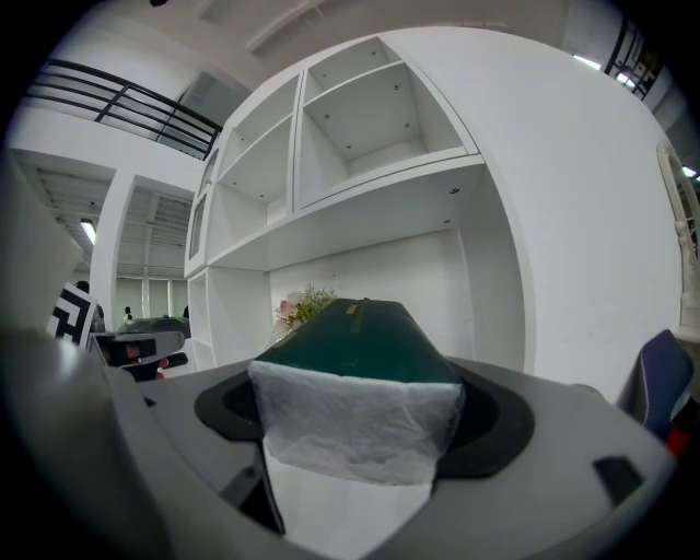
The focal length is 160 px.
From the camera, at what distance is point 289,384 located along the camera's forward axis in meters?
0.063

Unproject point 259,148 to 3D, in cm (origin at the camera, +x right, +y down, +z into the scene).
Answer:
(-27.4, -38.6, 37.3)

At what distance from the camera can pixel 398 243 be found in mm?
424

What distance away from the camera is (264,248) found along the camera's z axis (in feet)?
1.210

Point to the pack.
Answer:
[361, 345]

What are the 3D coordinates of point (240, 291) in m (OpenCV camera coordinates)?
(-0.399, 0.042, 0.518)

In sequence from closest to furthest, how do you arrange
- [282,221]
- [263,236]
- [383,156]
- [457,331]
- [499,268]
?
[499,268] → [282,221] → [263,236] → [457,331] → [383,156]

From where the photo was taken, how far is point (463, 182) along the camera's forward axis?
0.181 metres

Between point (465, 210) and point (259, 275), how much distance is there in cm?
68.4

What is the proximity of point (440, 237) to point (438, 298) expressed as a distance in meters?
0.149

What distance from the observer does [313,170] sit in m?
0.302

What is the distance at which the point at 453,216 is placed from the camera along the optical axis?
0.293 m

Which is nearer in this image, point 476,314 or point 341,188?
point 341,188

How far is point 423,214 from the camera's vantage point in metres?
0.285

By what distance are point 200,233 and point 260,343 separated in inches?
17.91

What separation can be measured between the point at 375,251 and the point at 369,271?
60 millimetres

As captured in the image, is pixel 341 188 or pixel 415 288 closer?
pixel 341 188

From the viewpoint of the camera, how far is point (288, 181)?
10.70 inches
